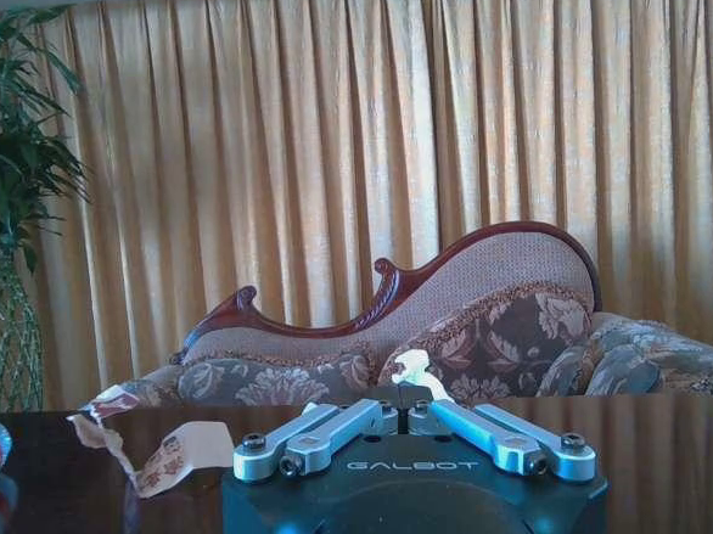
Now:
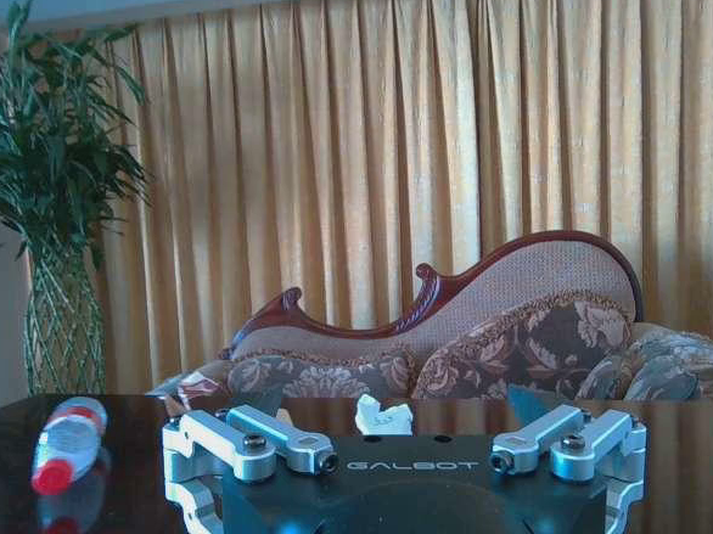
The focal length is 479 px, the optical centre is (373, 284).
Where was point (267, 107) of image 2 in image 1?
[215, 98]
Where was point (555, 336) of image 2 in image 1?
[516, 328]
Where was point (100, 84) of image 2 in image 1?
[27, 71]
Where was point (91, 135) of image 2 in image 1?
[19, 126]
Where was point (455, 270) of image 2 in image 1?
[415, 264]
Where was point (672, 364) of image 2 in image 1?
[633, 353]
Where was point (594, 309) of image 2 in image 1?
[554, 300]
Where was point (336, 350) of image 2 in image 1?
[294, 351]
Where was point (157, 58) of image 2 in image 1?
[94, 45]
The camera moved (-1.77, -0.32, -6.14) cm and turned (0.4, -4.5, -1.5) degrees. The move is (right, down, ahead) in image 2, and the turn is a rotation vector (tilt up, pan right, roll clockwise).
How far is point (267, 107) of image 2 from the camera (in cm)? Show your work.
In image 1: (215, 98)
Lens distortion: small
Corrected for the turn = (215, 98) rotated by (-0.4, 4.5, 1.5) degrees = (261, 102)
Shift in x = 261 − 267 = -6 px, too small to triangulate
Depth by eye ≈ 252.8 cm
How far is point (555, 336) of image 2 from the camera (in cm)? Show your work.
In image 1: (516, 328)
Lens distortion: small
Corrected for the turn = (516, 328) rotated by (-0.4, 4.5, 1.5) degrees = (557, 337)
Shift in x = 557 − 555 = 2 px, too small to triangulate
Depth by eye ≈ 156.7 cm
